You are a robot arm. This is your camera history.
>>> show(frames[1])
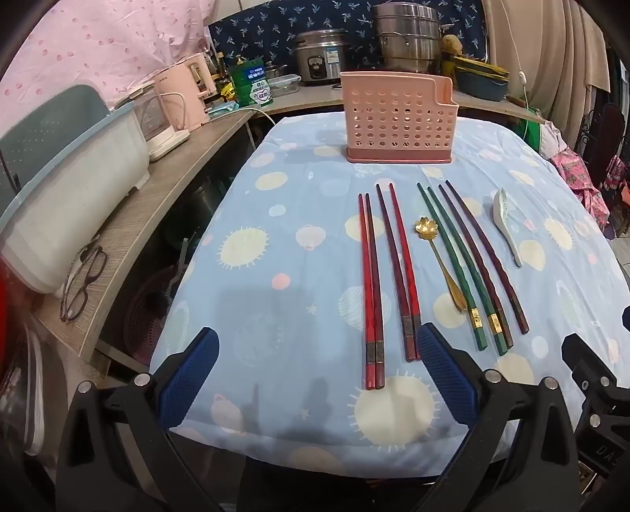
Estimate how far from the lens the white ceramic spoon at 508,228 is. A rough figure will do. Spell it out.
nine inches
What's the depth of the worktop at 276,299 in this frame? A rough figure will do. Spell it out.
nine inches
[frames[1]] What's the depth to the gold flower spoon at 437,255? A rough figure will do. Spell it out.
nine inches
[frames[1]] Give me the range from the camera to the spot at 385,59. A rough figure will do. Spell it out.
twenty-seven inches
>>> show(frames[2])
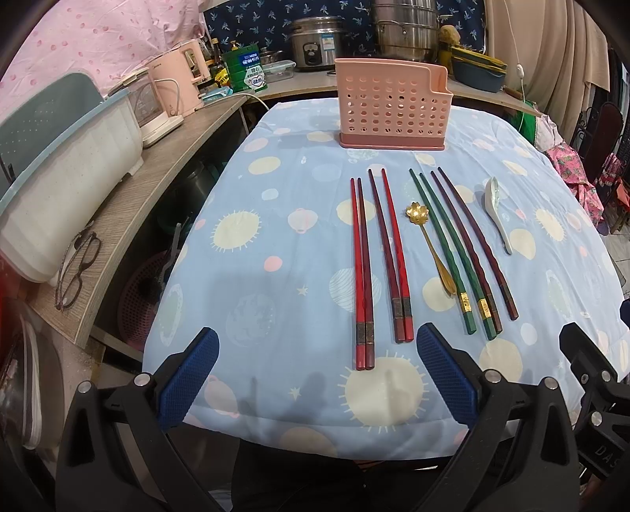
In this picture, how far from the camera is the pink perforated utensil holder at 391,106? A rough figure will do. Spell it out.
twelve inches
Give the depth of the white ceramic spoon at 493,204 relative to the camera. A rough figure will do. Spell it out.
ten inches
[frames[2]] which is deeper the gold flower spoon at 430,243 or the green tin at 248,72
the green tin
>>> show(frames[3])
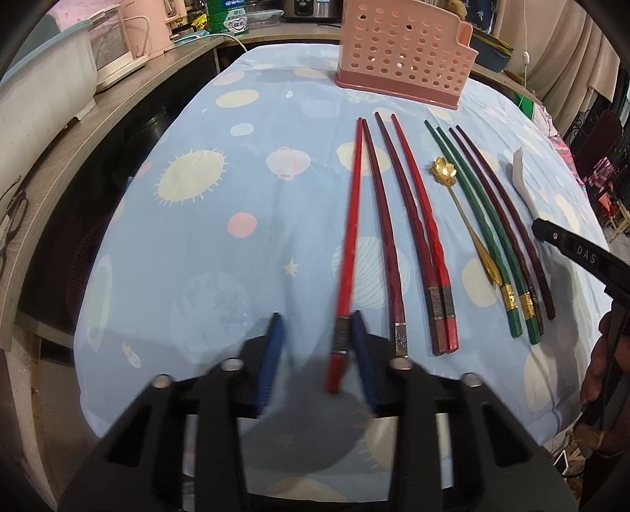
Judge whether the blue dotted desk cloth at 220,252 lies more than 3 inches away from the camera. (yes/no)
yes
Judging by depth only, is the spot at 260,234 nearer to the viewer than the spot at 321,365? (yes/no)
no
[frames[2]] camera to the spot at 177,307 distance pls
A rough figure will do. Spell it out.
nine inches
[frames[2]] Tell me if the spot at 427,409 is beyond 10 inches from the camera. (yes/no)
no
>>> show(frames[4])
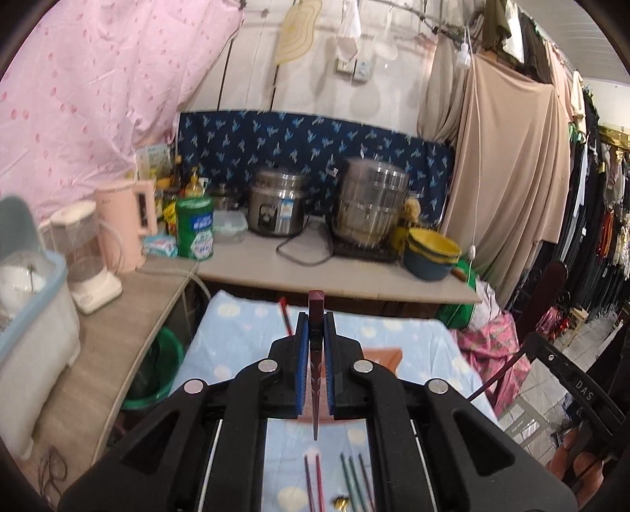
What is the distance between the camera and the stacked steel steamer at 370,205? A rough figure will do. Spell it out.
thirty-three inches
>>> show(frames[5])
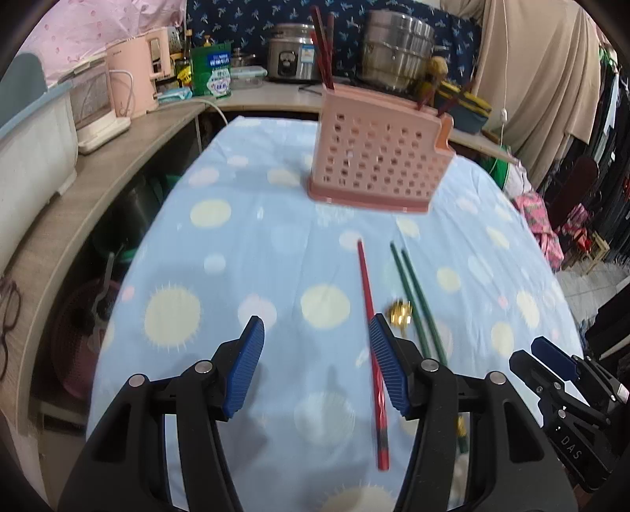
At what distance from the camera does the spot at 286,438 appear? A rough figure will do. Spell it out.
six inches
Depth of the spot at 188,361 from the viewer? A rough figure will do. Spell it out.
seven inches
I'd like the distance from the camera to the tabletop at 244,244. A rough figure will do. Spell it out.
ten inches
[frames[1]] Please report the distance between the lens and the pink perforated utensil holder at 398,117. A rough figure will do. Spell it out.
twelve inches
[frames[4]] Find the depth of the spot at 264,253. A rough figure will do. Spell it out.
thirty-three inches
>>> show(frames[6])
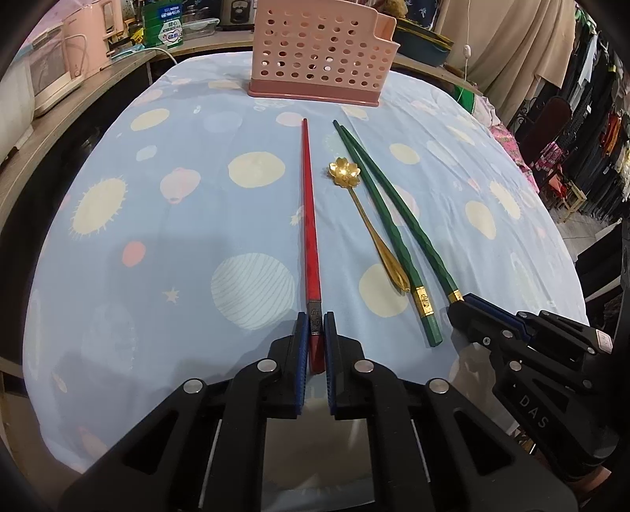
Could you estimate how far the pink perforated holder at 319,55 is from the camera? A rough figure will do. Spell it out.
eight inches
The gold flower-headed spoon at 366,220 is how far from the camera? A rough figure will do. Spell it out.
seven inches
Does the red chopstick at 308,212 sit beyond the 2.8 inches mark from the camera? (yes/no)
yes
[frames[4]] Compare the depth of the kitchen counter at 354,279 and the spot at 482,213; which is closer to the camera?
the kitchen counter at 354,279
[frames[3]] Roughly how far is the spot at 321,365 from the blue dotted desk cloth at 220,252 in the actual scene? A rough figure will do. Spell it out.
three inches
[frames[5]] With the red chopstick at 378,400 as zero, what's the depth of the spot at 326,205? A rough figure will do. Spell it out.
six inches
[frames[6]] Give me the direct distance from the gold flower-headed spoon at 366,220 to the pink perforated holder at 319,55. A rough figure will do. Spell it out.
nine inches
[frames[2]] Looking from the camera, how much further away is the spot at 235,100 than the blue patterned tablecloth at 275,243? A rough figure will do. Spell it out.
twelve inches
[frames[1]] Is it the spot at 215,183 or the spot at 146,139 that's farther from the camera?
the spot at 215,183
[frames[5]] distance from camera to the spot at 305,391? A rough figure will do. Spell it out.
seven inches
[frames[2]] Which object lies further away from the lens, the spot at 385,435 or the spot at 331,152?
the spot at 331,152
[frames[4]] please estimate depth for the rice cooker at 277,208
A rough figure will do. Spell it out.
thirty-five inches
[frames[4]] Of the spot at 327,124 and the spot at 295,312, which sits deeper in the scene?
the spot at 327,124
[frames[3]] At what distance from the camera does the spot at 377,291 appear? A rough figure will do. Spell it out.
five inches
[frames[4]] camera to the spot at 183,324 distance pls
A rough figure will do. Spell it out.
twenty-eight inches
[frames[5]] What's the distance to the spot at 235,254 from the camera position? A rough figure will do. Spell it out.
ten inches
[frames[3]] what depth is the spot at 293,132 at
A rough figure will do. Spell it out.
eight inches
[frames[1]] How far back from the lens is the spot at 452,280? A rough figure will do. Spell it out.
eight inches
